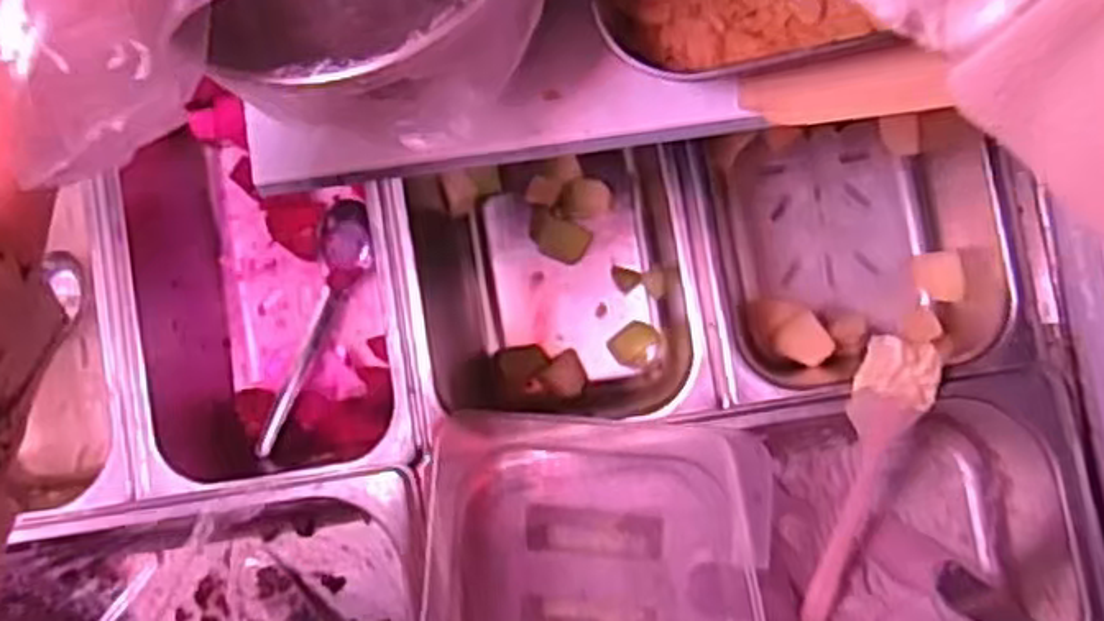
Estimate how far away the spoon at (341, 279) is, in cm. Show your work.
Opposite edges: (345, 198), (269, 456)
Physical size across the view ≈ 16.6 cm
Apparent size = sqrt((345 - 269)^2 + (456 - 198)^2) = 269 px
Focal length ≈ 1060 px
Depth = focal length * physical size / apparent size = 1060 * 16.6 / 269 = 65.4 cm
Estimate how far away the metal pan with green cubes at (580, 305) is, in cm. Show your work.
Opposite edges: (417, 282), (697, 282)
Physical size across the view ≈ 16.4 cm
Apparent size = 697 - 417 = 280 px
Depth = focal length * physical size / apparent size = 1060 * 16.4 / 280 = 62.1 cm
